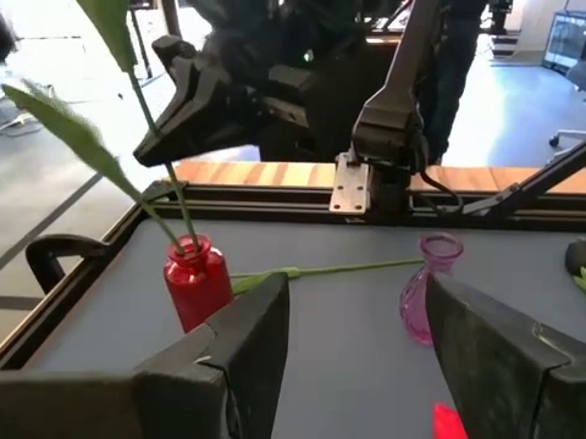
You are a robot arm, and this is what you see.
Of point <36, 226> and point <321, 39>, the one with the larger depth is point <36, 226>.
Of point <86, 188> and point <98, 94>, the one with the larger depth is point <98, 94>.
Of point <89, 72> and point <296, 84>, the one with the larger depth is point <89, 72>.
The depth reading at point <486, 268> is 1.5 feet.
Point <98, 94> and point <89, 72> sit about 1.8 feet from each other.
